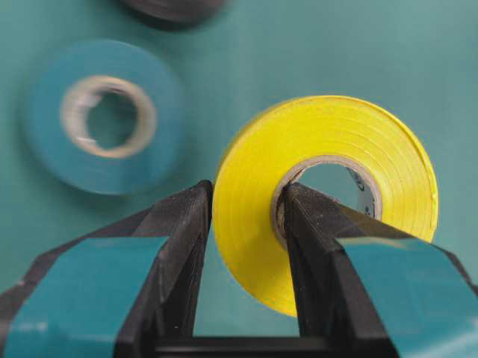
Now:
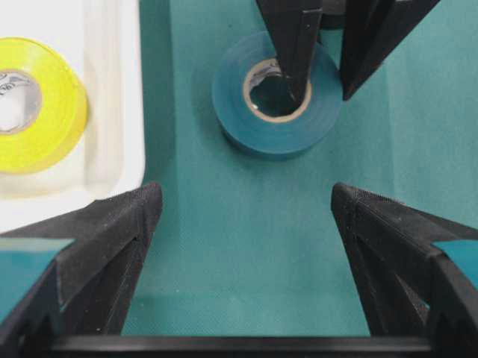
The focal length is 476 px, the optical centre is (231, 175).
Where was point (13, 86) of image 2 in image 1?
out of view
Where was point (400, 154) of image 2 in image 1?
hidden
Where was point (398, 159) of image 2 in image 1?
hidden
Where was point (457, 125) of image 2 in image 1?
hidden
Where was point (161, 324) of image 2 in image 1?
out of view
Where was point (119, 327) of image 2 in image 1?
on the gripper
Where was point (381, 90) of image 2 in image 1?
[232, 114]
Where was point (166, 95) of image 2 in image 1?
out of view
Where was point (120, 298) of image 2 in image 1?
on the gripper
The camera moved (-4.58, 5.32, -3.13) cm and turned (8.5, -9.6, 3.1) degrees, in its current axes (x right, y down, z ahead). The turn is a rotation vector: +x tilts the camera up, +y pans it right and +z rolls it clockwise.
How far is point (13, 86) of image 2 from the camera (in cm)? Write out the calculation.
Match in image 1: out of view, so can't triangulate
Depth by eye ≈ 27.6 cm
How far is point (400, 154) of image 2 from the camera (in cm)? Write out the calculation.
Match in image 1: hidden, so can't triangulate
Depth by eye ≈ 27.0 cm
